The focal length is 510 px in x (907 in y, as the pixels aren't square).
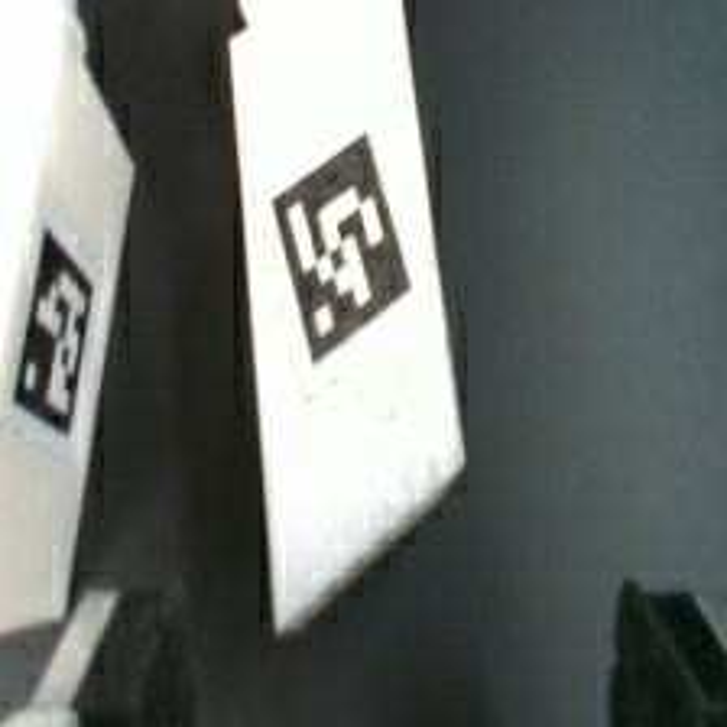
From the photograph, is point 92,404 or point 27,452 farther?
point 92,404

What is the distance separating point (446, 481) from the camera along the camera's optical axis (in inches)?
3.43

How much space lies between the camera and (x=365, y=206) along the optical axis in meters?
0.09

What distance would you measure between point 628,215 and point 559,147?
0.066 feet

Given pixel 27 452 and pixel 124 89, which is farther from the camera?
pixel 124 89

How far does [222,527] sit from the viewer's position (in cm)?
11.9

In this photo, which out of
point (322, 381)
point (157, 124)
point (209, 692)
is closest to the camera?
point (322, 381)

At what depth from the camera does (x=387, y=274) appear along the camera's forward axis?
92 mm

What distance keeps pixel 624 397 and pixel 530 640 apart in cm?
4.2

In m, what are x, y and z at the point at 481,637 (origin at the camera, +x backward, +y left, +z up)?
(-0.117, -0.026, -0.036)

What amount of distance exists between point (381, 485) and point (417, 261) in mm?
24

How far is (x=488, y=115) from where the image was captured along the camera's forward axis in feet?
0.46

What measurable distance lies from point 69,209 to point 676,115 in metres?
0.15

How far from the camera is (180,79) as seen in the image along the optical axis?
0.14 metres

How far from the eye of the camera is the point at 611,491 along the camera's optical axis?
12.4 centimetres

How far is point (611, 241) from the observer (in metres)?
0.13

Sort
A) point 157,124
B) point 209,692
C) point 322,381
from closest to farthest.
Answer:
point 322,381, point 209,692, point 157,124

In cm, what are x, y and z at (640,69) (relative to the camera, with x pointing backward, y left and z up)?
(-14.2, -7.5, 4.5)

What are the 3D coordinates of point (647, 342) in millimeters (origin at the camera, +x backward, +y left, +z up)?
(-130, -70, 2)

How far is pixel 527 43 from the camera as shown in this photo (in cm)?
14.2

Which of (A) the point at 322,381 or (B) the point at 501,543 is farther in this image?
(B) the point at 501,543

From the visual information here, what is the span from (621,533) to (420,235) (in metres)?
0.07
